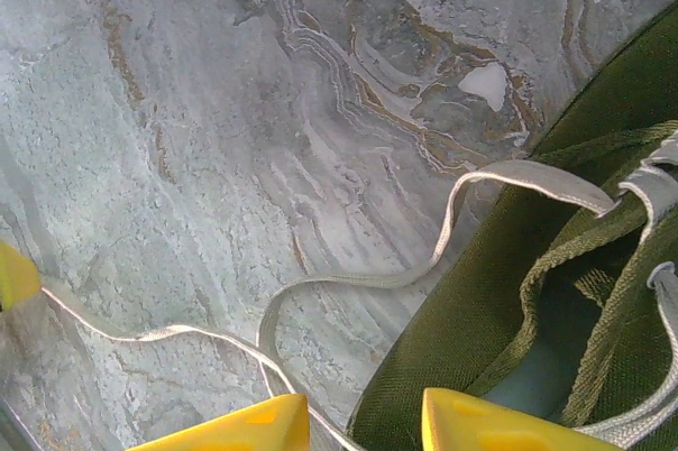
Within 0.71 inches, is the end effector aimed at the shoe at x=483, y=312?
nope

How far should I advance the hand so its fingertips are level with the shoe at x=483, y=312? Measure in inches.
About 2 inches.

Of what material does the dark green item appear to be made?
Woven fabric, possibly canvas

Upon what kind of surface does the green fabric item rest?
A grey, marble-patterned surface

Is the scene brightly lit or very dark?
It is brightly lit

